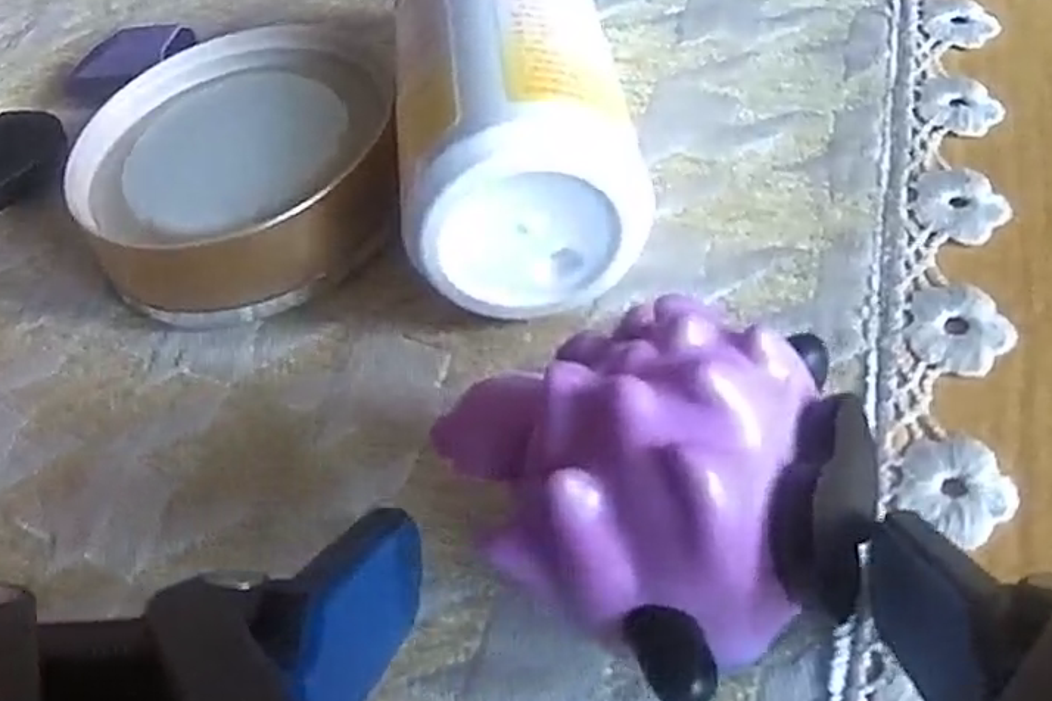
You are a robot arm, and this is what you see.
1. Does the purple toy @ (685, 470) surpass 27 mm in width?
Yep.
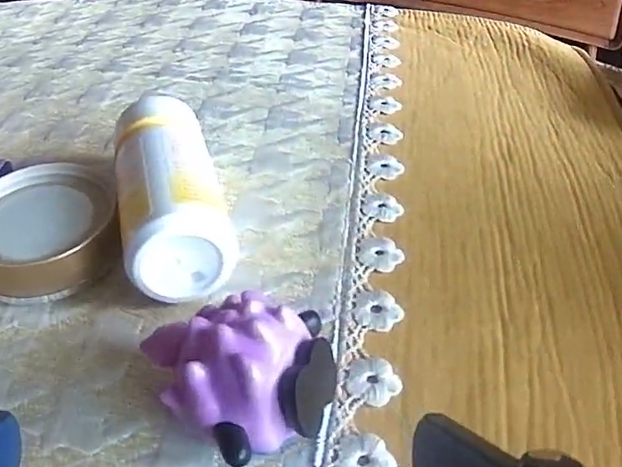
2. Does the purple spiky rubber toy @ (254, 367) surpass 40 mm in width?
Yep.
